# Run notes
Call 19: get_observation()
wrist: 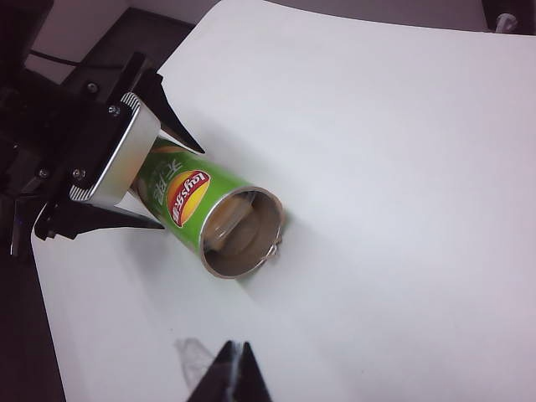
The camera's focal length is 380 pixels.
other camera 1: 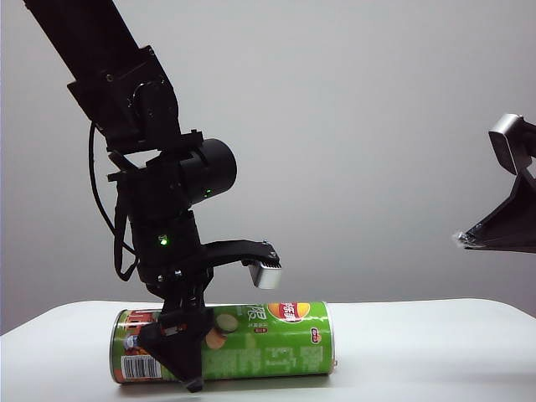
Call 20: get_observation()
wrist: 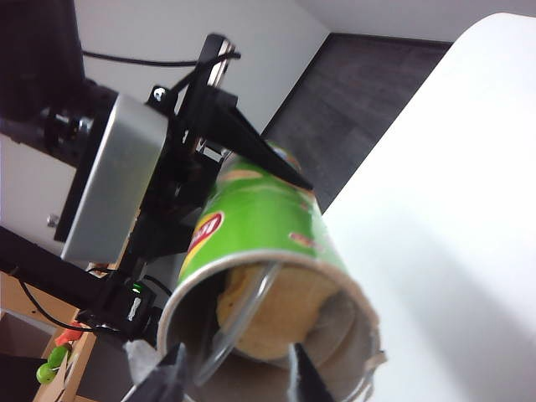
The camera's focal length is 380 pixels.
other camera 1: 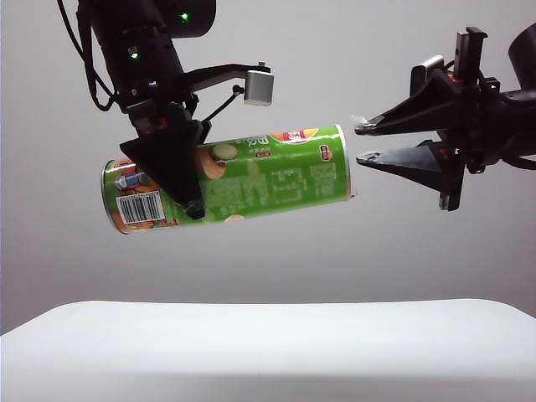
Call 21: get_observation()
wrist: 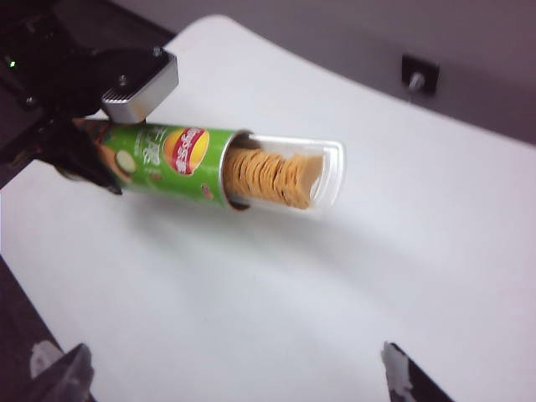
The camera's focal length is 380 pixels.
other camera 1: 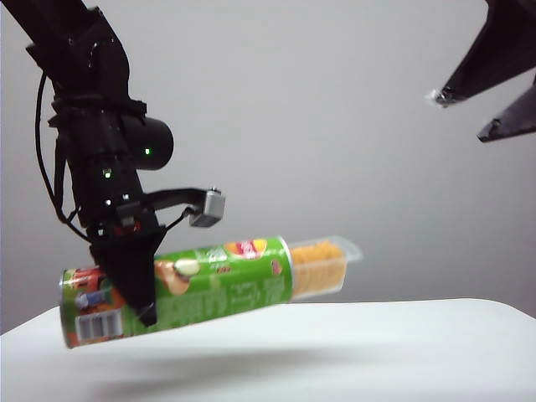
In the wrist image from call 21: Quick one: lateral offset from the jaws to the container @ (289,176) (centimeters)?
right by 1.7

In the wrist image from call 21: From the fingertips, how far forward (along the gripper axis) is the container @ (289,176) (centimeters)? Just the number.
17.4

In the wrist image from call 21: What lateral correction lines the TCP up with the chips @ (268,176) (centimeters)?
right by 0.2

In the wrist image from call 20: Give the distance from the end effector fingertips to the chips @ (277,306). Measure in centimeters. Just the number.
5.1

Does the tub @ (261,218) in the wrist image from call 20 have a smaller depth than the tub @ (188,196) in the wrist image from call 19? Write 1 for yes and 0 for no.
1

